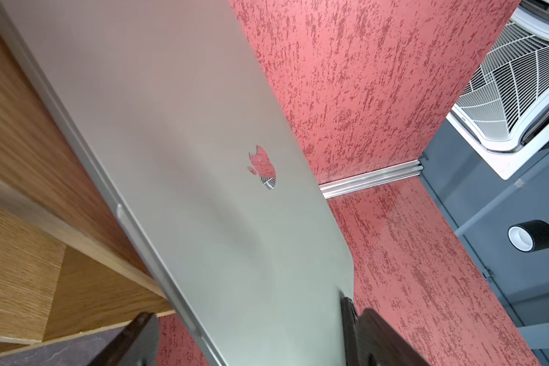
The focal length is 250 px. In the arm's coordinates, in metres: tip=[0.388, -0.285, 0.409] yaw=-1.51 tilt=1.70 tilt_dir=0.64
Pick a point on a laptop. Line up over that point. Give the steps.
Laptop: pixel (191, 190)
Spot straight below the gripper: (215, 333)
Gap right in the picture ≈ -0.054 m
Gap up in the picture ≈ 0.013 m
Picture right, in the arm's axes = (cos(yaw), sin(yaw)) = (cos(-1.51), sin(-1.51)) = (0.061, -0.998)
Picture up, in the arm's axes = (-sin(yaw), cos(yaw)) = (0.998, 0.061)
Move = gap right * picture right + gap up * picture up = -0.054 * (0.061, -0.998) + 0.013 * (0.998, 0.061) = (0.010, 0.055) m
Target = tip + move = (0.388, -0.285) + (0.010, 0.055) = (0.398, -0.230) m
Distance to move = sqrt(0.010^2 + 0.055^2) = 0.056 m
Lined up before moving (within 0.02 m)? 0.056 >= 0.02, so no
